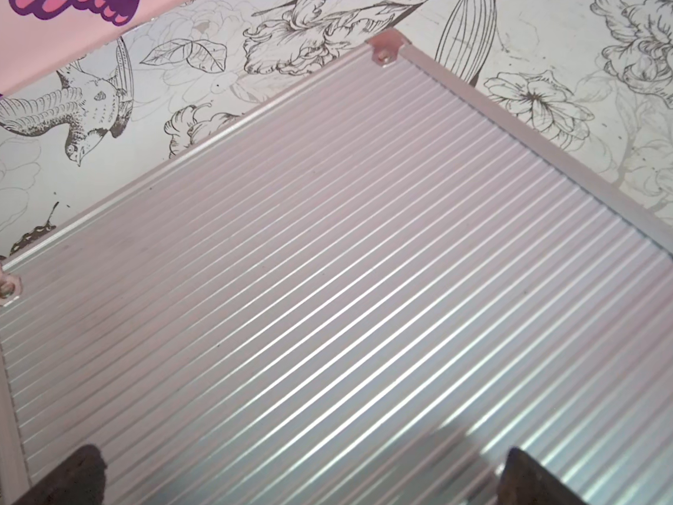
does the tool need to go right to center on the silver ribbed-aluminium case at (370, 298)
yes
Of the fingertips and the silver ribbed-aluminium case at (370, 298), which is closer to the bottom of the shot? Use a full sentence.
The fingertips are closer to the bottom edge than the silver ribbed-aluminium case at (370, 298).
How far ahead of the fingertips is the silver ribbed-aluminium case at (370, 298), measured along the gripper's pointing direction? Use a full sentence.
The along-axis distance from the fingertips to the silver ribbed-aluminium case at (370, 298) works out to 4.4cm.
